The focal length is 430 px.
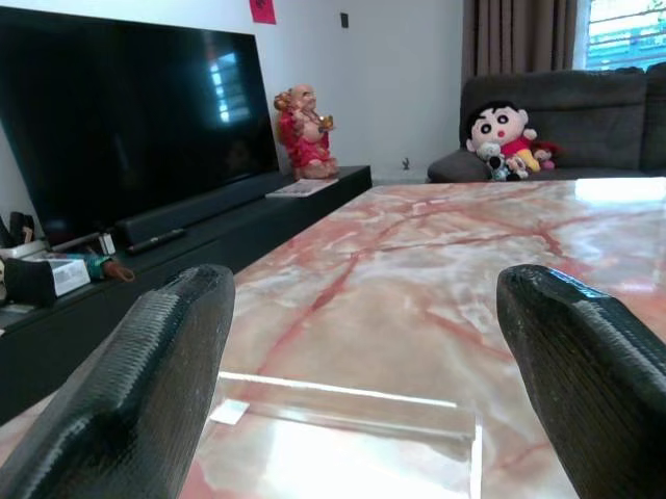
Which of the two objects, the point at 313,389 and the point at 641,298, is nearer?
the point at 313,389

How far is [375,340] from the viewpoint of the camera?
33.4cm

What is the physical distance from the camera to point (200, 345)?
77mm

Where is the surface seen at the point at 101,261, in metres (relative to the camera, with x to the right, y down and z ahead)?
(-0.546, 0.038, 0.979)

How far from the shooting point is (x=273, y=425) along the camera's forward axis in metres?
0.26

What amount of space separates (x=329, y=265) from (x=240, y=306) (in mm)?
120

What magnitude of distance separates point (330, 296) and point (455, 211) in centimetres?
30.4

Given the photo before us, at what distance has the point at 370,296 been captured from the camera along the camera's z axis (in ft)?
1.33

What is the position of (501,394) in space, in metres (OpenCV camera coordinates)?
(0.102, 0.092, 0.257)

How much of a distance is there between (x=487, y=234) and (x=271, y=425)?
14.68 inches

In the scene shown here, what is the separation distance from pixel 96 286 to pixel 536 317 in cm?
105.7

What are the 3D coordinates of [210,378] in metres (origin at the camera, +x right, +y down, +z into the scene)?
(-0.025, 0.027, 0.085)

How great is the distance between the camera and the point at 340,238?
1.927 ft

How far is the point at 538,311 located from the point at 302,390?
0.746 ft

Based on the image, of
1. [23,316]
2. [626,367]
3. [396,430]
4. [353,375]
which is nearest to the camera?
[626,367]

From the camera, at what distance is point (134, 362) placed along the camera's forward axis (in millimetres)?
60

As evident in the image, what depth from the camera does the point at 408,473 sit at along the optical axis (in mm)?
213

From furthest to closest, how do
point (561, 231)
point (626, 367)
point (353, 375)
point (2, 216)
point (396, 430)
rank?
point (2, 216) > point (561, 231) > point (353, 375) > point (396, 430) > point (626, 367)

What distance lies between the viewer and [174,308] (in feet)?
0.23

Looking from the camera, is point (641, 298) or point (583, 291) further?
point (641, 298)

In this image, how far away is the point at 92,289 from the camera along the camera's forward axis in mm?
946

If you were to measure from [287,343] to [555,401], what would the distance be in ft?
0.94

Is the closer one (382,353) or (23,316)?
(382,353)
